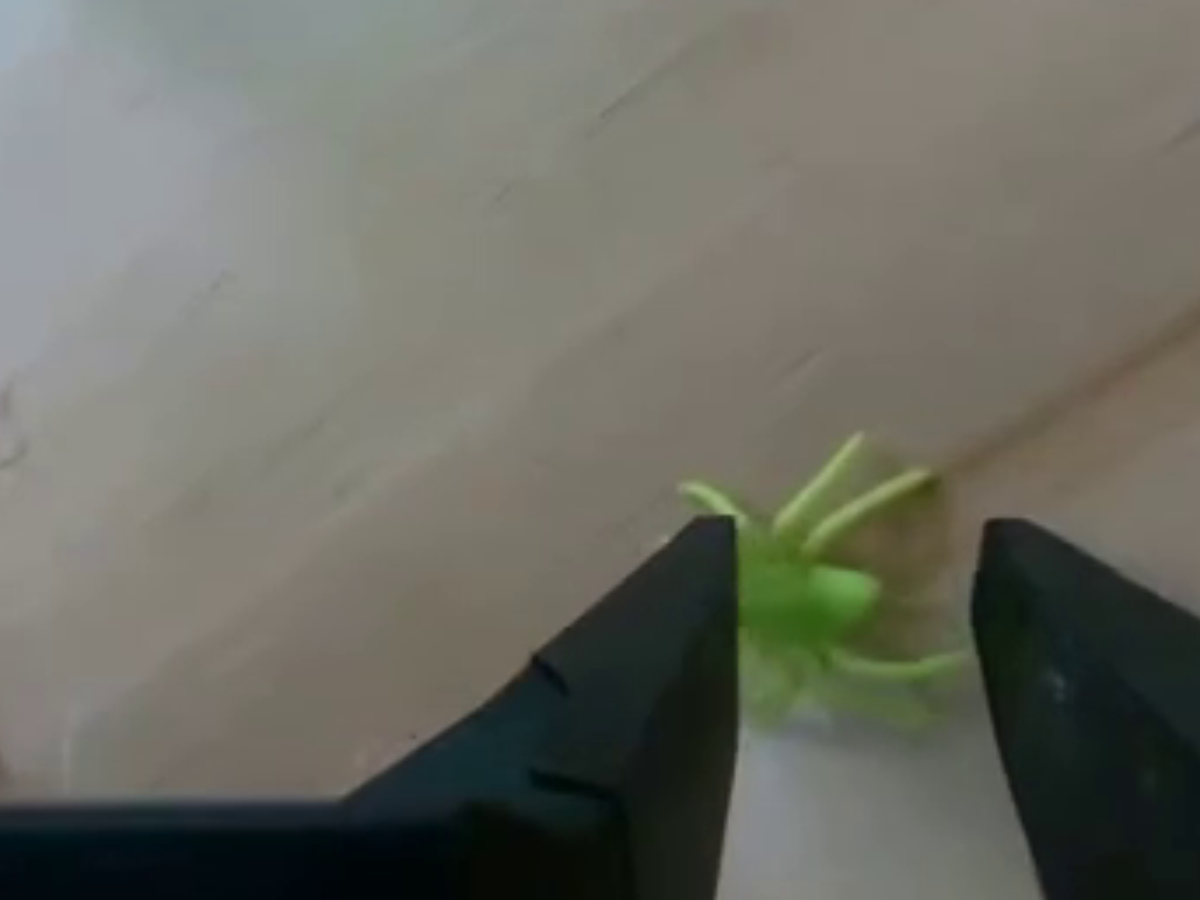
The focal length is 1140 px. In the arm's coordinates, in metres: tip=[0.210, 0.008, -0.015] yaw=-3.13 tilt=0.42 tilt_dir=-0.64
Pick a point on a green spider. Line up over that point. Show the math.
Green spider: pixel (809, 600)
Going straight down, the gripper lands at: (867, 568)
Error right in the image ≈ -0.006 m
Error up in the image ≈ -0.003 m
Image right, in the arm's axes = (cos(yaw), sin(yaw)) = (cos(-3.13), sin(-3.13)) = (-1.000, -0.012)
Image up, in the arm's axes = (-sin(yaw), cos(yaw)) = (0.012, -1.000)
Move = error right × image right + error up × image up = -0.006 × (-1.000, -0.012) + (-0.003) × (0.012, -1.000) = (0.006, 0.003) m
New position = tip + move = (0.210, 0.008) + (0.006, 0.003) = (0.216, 0.011) m
Length of the move = √(0.006² + 0.003²) = 0.007 m
Lined up before moving (within 0.02 m)? 0.007 < 0.02, so yes
